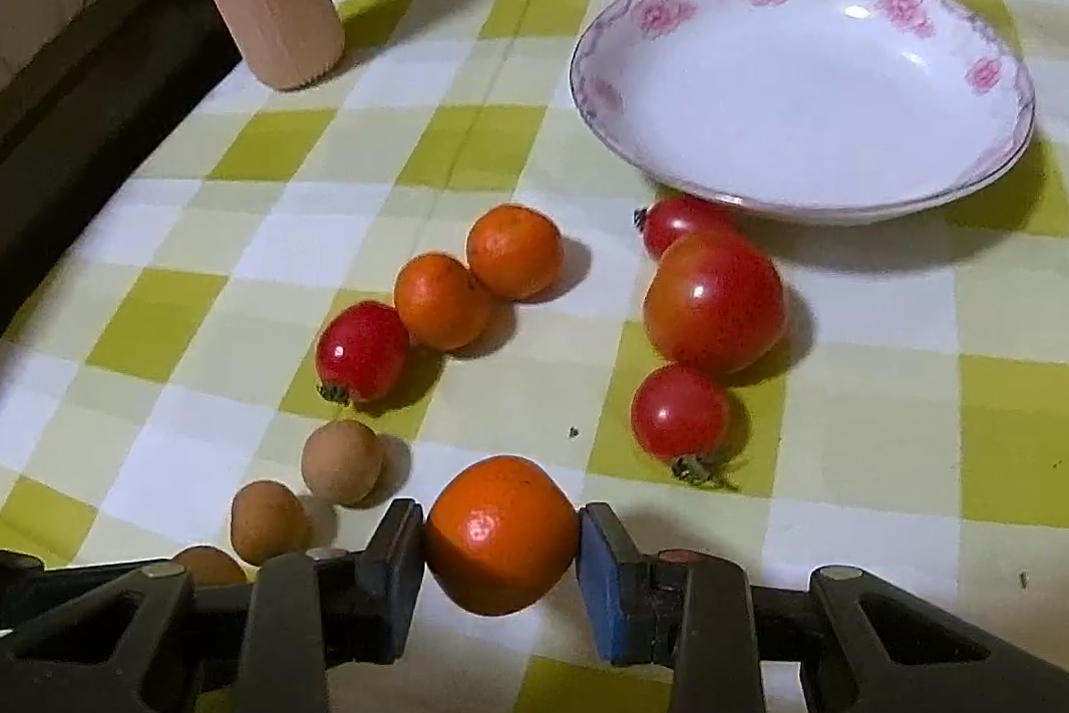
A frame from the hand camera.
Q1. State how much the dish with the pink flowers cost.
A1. I can't tell what the dish cost from a photo.

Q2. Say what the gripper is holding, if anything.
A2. The gripper is holding a small orange citrus fruit.

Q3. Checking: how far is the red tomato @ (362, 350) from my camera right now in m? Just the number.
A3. 0.236

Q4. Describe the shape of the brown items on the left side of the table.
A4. Small and roughly round

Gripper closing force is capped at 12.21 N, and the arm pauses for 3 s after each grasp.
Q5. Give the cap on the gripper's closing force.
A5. 12.21 N

